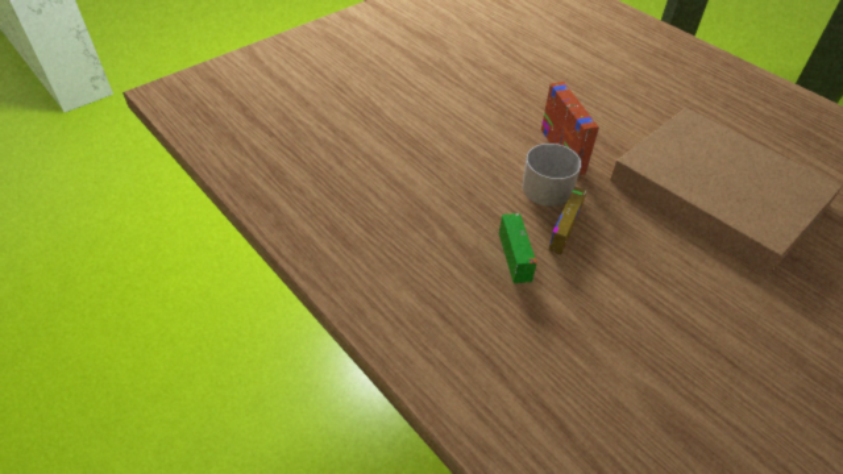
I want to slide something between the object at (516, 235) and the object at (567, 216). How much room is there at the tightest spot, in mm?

Roughly 30 mm.

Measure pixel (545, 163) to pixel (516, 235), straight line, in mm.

Roughly 155 mm.

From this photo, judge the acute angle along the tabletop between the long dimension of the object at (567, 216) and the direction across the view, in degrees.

Roughly 64 deg.

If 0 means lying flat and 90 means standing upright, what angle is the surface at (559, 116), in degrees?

Roughly 90 deg.

